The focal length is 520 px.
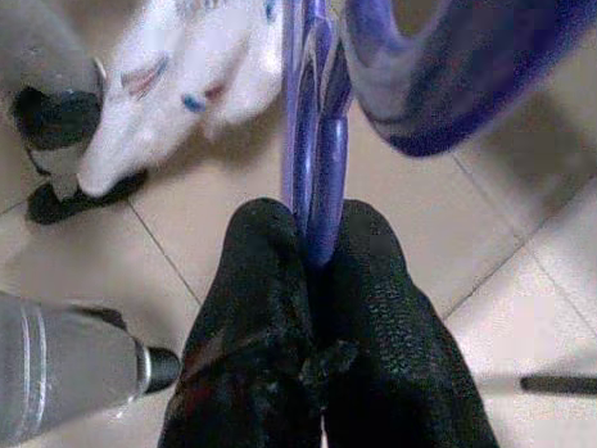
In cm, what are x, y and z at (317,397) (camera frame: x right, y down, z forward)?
(0.2, 2.0, 6.2)

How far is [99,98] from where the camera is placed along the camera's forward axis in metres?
0.498

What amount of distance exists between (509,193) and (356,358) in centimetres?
103.7

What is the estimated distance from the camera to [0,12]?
1.071 ft

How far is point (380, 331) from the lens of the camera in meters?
0.064

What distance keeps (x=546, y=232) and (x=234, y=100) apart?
29.98 inches

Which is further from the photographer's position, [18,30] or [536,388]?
[536,388]

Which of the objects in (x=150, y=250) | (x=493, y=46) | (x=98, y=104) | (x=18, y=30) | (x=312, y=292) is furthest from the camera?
(x=150, y=250)

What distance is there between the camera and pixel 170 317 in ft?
2.565

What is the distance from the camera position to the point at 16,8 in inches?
13.25

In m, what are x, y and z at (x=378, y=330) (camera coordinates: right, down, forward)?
(0.009, 0.013, 0.064)

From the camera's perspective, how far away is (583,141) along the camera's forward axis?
109.2 cm

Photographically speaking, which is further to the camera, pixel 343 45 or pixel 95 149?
pixel 95 149

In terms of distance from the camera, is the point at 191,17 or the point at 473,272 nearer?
the point at 191,17

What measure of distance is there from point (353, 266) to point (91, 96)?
48.1 cm

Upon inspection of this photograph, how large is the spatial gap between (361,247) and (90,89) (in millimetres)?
478

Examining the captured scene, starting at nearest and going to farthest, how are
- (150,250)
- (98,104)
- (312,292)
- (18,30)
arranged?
1. (312,292)
2. (18,30)
3. (98,104)
4. (150,250)

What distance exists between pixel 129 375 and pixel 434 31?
16.13 inches

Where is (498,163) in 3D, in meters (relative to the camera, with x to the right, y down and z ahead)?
(0.387, -0.117, 1.031)

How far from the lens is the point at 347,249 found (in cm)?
7.7

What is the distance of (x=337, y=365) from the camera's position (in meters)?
0.063

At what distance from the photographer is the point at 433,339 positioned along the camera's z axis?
0.065 meters

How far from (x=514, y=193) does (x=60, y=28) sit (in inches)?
34.33
